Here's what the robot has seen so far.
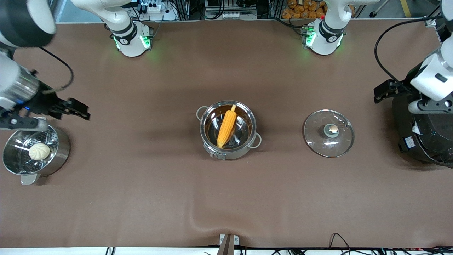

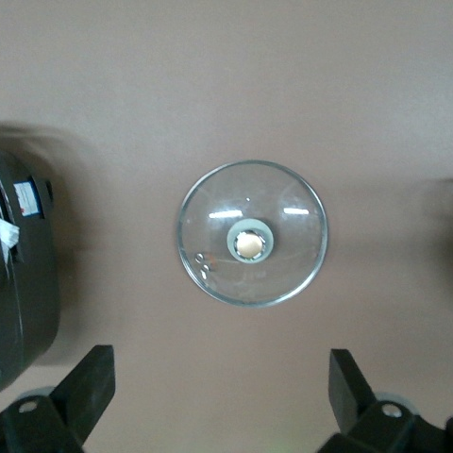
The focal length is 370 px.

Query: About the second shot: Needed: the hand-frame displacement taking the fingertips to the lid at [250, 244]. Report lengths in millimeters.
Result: right by 17 millimeters; up by 10 millimeters; forward by 362 millimeters
